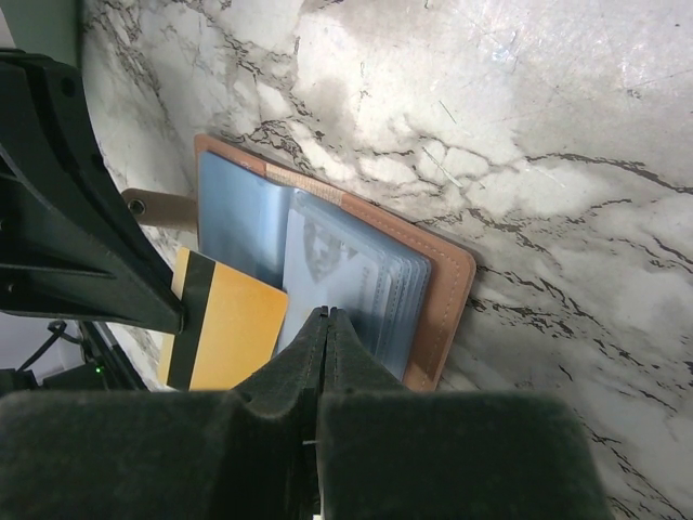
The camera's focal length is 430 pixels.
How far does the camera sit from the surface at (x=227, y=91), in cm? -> Approximately 19.7 cm.
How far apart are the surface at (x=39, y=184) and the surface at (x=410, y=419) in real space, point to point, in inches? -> About 7.2 in.
